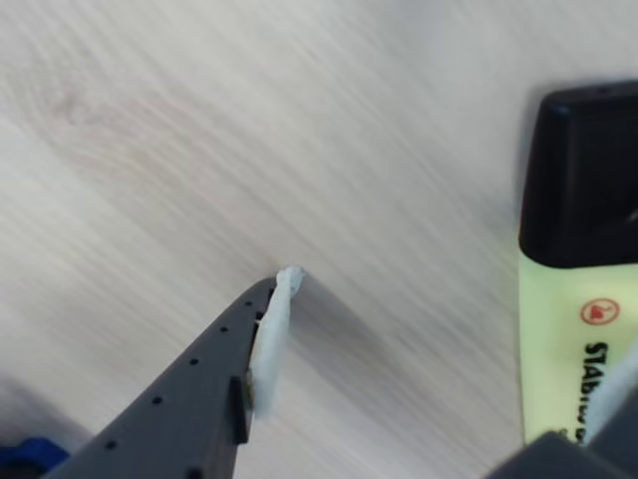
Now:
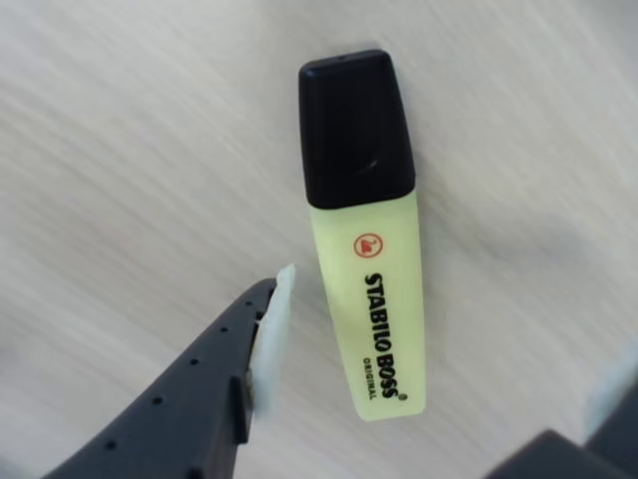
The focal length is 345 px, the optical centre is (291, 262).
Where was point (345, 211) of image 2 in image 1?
moved
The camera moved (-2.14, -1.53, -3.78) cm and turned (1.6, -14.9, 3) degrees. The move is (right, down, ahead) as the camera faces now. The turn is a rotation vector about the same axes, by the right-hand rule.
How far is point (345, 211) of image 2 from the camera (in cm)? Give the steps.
Same point in image 1: it moved, so can't triangulate
Depth ≈ 10.2 cm
